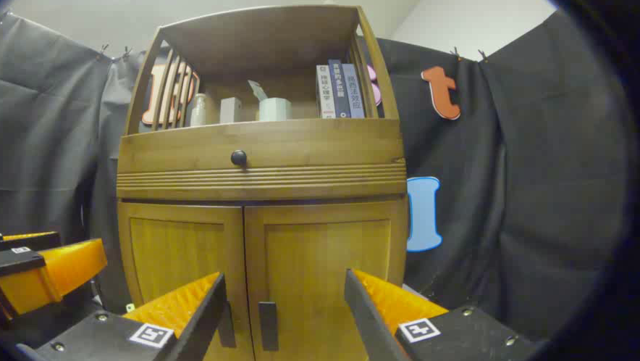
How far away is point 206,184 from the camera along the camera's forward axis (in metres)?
0.34

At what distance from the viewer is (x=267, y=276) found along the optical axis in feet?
1.12

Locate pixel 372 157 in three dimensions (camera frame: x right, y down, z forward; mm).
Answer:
(85, -41, 367)

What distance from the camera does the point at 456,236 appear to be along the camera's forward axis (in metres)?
0.92

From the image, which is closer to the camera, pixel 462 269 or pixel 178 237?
pixel 178 237

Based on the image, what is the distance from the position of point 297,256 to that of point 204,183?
0.653 ft

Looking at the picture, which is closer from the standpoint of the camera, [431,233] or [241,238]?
[241,238]

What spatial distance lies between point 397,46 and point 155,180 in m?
1.25

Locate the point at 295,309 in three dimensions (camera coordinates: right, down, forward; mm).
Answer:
(-33, 247, 339)

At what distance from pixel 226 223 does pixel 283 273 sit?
5.09 inches

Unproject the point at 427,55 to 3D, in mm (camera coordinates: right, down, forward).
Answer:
(627, -761, 1017)

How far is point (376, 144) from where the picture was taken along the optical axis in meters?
0.37

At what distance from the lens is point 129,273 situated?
1.005 feet

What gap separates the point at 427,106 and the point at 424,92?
8.7 cm

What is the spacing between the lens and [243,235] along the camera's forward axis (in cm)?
34.3

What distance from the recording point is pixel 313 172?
35.5 cm

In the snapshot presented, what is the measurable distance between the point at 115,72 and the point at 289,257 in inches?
50.90

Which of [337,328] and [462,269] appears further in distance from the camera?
[462,269]

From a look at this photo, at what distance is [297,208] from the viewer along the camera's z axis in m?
0.35

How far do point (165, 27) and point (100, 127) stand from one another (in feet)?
2.31

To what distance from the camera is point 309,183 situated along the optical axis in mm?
353
